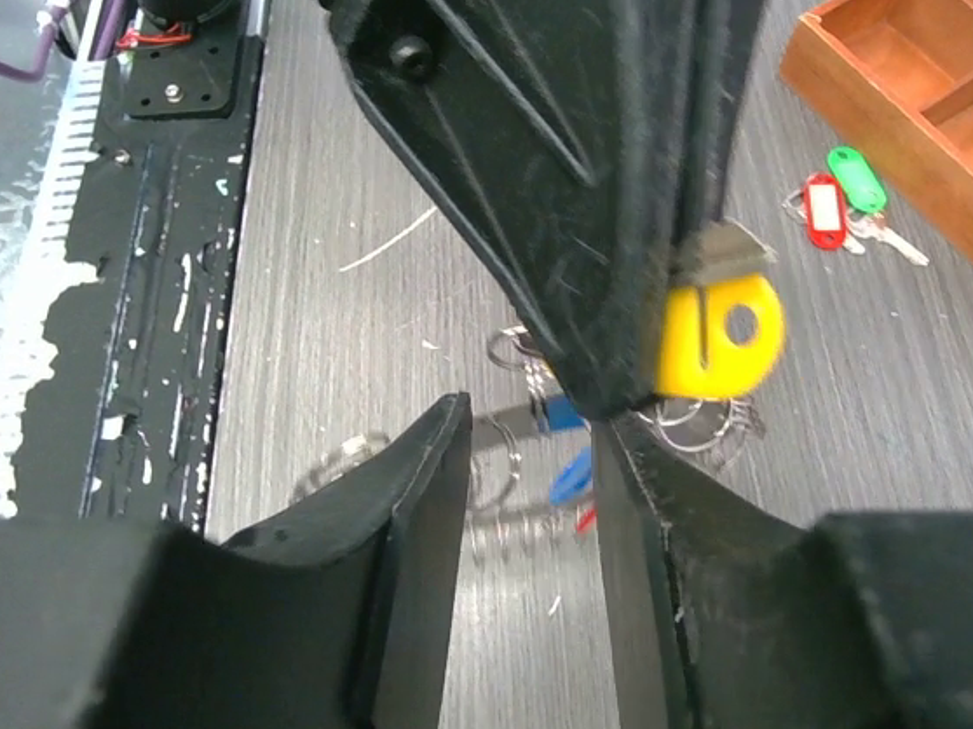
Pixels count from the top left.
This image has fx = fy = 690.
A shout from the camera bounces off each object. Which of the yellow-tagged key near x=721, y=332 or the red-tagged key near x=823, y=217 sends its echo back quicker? The yellow-tagged key
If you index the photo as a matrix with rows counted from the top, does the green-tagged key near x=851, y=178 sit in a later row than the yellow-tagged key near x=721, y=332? No
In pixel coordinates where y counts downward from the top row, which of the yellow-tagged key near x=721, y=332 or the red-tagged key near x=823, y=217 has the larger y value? The yellow-tagged key
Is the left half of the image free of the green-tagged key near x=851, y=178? Yes
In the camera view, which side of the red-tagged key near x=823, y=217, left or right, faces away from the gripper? Right
